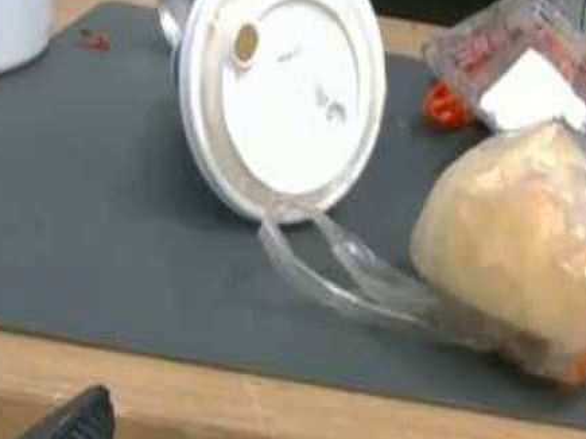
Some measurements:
What's the camera's distance to the bun seen at column 535, row 245? Give it in cm. 20.0
What's the camera's distance to the spot at column 579, row 84? Give it in cm. 44.2
What's the camera's distance to the spot at column 150, row 302? Give it in cm. 23.6
What's the camera's distance to the spot at column 522, row 345? Give it in cm. 21.5
What's the camera's distance to the spot at column 251, row 197? Give it in cm. 27.8
What's the camera's distance to the spot at column 121, row 344? Give it in cm. 21.5
